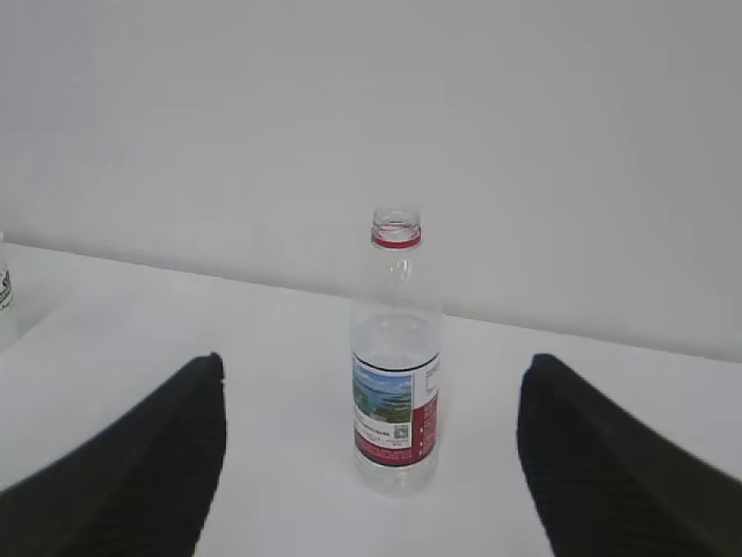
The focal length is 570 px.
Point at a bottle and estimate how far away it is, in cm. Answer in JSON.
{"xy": [398, 316], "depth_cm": 36.4}
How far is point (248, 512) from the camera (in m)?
0.424
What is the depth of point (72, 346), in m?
0.602
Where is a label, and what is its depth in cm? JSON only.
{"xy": [395, 406], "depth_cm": 38.4}
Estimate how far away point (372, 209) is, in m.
0.623
